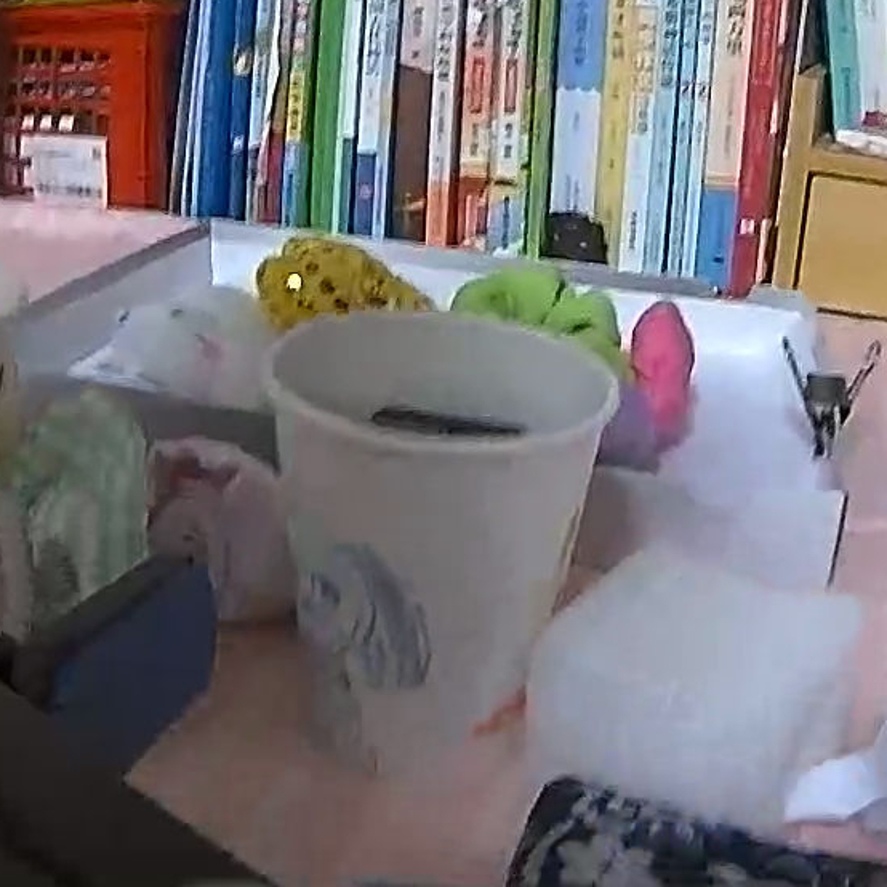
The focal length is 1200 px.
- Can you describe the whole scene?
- A pale cup with a grey printed design stands in the middle of a cluttered pink surface, with a white blocky object to its right. Behind it, a white tray holds soft-looking yellow, green and pink items, and a black binder clip is at the tray's right edge. A row of colourful books and a red lattice-fronted object fill the background.
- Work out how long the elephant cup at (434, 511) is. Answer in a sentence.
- The actual length of the elephant cup at (434, 511) is close to 9.9 cm.
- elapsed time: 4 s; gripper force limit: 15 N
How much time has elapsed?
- 4 s
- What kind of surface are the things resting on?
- They are resting on a pinkish tabletop.
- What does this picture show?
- It shows a pale cup with a grey animal design on a cluttered surface, with colourful objects in a white tray and a row of books behind it.
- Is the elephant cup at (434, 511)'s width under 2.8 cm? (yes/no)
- no
